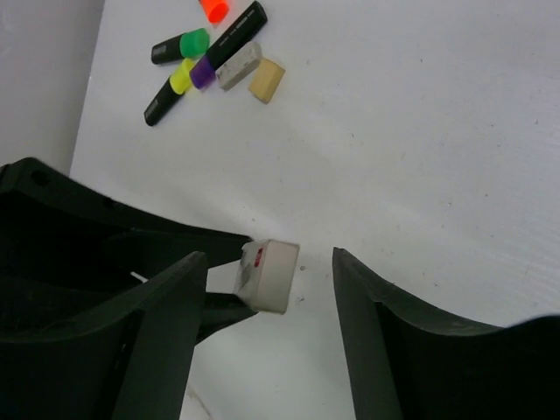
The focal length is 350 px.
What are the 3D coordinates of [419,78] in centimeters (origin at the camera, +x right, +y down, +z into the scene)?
(9.3, -9.0, 23.1)

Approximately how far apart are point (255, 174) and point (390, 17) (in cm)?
16.9

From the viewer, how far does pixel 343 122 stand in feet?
0.882

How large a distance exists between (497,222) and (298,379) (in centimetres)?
20.0

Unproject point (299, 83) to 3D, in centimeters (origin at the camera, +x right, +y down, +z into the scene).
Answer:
(1.5, -11.1, 29.6)

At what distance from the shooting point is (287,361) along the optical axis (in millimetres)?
303

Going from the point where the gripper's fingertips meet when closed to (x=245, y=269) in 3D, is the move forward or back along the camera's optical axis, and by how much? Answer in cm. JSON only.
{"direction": "forward", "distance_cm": 2.5}

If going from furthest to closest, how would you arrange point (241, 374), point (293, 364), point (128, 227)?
point (241, 374)
point (293, 364)
point (128, 227)

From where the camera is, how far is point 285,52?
30.6 cm

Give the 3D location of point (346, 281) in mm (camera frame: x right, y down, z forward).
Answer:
(22, 23, 117)

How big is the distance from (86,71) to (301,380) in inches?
24.76

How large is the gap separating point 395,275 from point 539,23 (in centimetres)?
17.0

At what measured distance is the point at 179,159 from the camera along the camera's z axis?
1.340 ft

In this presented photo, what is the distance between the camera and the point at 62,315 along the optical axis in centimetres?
13.8

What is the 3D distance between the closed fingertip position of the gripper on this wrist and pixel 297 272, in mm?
152

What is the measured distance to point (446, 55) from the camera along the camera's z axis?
0.723 ft

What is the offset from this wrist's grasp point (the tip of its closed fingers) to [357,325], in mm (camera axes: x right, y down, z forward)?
(28, 14, -46)

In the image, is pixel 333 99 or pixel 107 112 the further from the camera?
pixel 107 112

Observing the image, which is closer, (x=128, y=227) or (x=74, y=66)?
(x=128, y=227)

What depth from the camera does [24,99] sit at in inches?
22.44

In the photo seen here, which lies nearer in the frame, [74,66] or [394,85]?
[394,85]

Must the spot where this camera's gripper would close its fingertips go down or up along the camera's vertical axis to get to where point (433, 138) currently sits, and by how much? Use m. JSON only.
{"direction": "up", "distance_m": 0.068}

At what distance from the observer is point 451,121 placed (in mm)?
219

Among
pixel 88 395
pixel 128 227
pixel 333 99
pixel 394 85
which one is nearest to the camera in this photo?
pixel 88 395

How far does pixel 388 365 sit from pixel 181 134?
382mm

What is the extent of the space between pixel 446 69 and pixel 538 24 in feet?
0.161

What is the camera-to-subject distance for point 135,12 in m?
0.481
